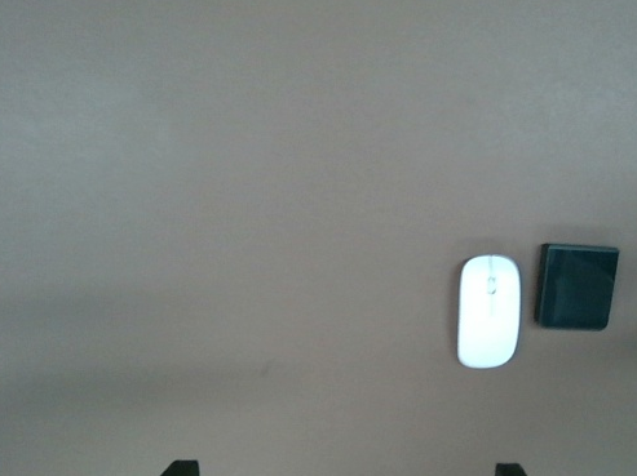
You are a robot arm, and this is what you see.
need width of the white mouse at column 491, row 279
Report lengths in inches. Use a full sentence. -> The width across the white mouse at column 491, row 279 works out to 2.3 in.
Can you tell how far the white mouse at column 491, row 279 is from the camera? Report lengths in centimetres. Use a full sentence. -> Looking through the camera, the white mouse at column 491, row 279 is about 47.3 cm away.
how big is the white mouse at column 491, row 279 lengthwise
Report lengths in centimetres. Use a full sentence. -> The actual length of the white mouse at column 491, row 279 is close to 10.9 cm.
